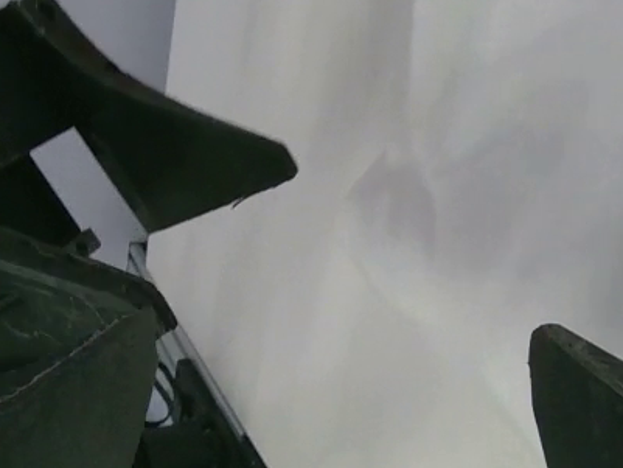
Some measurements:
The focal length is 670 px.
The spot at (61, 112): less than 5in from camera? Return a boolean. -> false
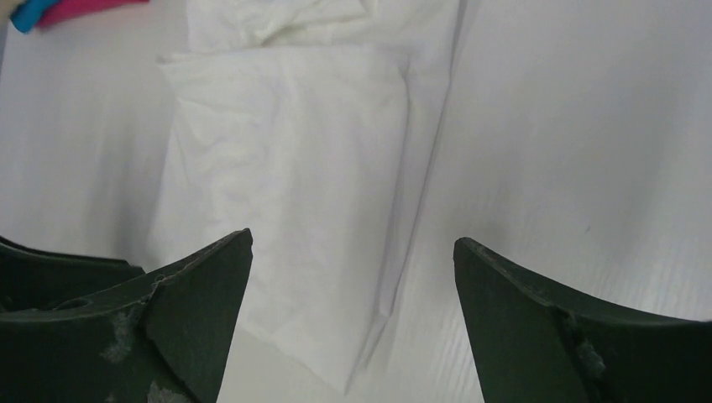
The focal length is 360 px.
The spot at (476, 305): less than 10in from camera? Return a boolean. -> true
